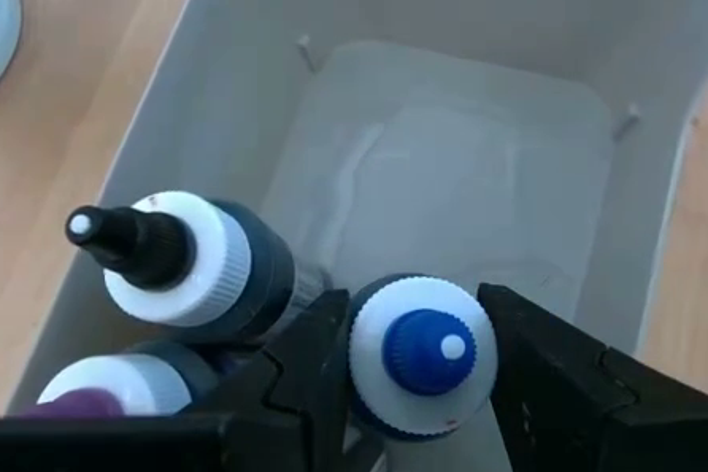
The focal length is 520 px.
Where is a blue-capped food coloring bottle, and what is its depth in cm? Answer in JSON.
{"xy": [426, 352], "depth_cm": 8.2}
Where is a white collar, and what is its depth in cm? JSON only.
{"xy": [375, 380], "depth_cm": 8.8}
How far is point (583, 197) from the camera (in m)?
0.188
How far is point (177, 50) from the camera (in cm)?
14.5
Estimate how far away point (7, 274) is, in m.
0.221
